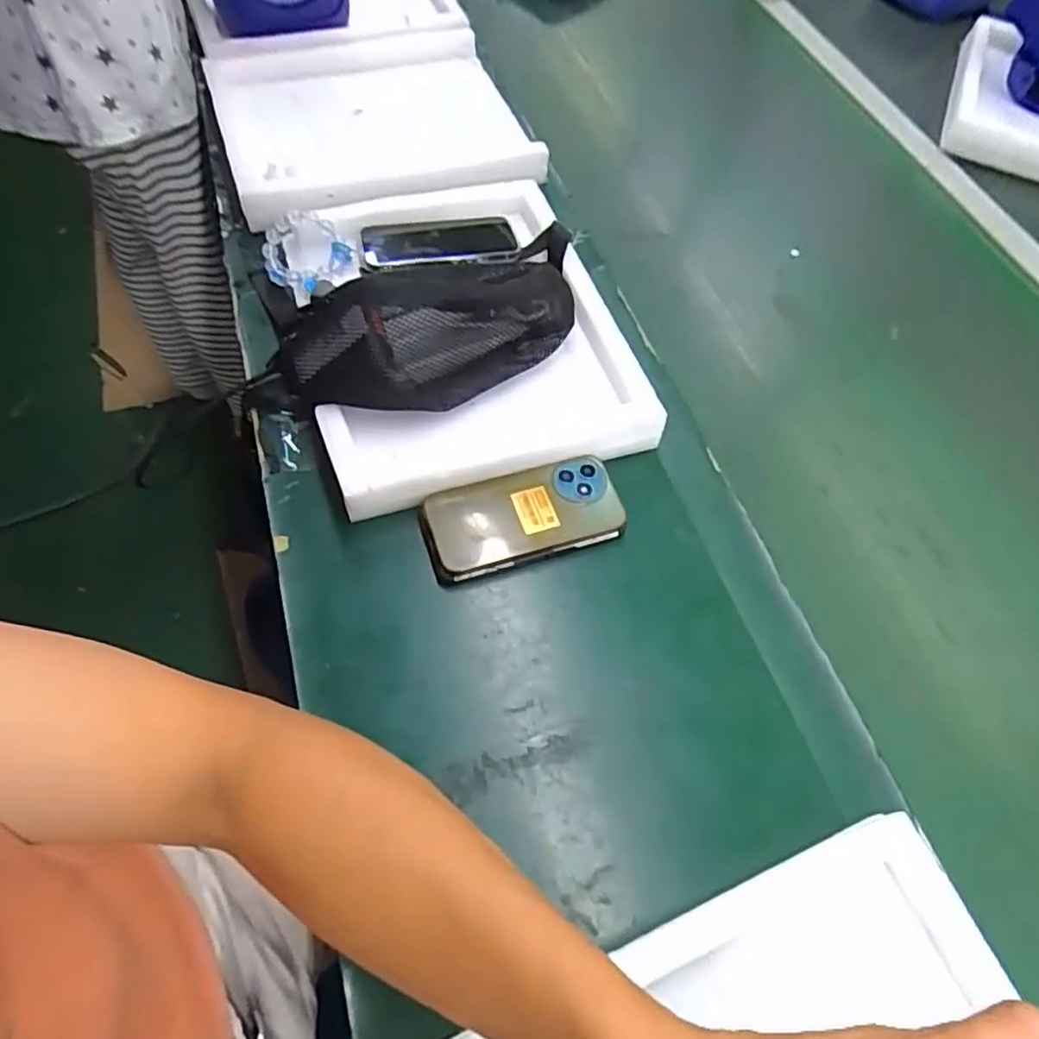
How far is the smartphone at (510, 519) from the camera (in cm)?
54.1
